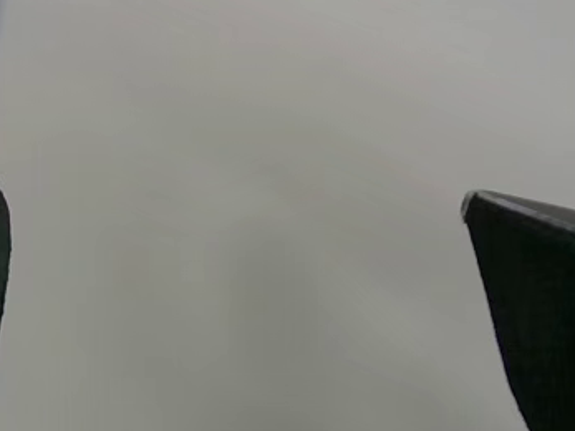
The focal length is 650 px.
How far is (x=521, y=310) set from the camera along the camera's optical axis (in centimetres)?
8.8

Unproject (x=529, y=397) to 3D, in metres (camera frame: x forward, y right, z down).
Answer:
(0.086, 0.031, 0.023)

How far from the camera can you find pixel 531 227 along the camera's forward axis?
0.085 metres

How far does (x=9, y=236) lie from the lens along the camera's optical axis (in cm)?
9.3

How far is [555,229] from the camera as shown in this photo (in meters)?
0.080

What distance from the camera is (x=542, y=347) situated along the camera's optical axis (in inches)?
3.24

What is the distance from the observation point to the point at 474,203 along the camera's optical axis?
102mm

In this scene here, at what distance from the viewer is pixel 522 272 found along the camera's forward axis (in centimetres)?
8.7

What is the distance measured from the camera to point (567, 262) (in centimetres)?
7.7

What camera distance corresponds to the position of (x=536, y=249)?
8.4 cm
